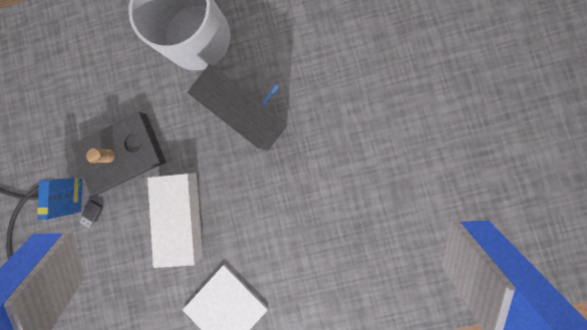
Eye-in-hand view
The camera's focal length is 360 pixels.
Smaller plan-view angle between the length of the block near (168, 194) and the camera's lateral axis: 84°
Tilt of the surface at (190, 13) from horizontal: 1°
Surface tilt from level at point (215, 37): 90°
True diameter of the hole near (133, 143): 0.022 m
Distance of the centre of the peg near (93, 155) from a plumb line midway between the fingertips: 0.231 m
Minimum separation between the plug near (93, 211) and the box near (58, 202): 0.005 m
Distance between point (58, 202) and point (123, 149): 0.089 m
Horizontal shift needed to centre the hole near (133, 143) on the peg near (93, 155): 0.034 m
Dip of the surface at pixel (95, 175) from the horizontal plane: 0°
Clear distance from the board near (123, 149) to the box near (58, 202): 0.013 m
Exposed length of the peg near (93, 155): 0.029 m
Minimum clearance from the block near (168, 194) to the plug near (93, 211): 0.073 m
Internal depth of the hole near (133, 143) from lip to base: 0.005 m
